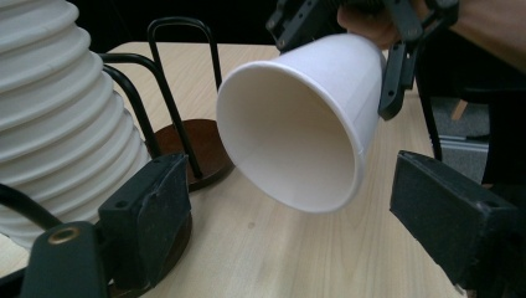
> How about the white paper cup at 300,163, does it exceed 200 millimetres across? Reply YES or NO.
NO.
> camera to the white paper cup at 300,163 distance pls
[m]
0.173
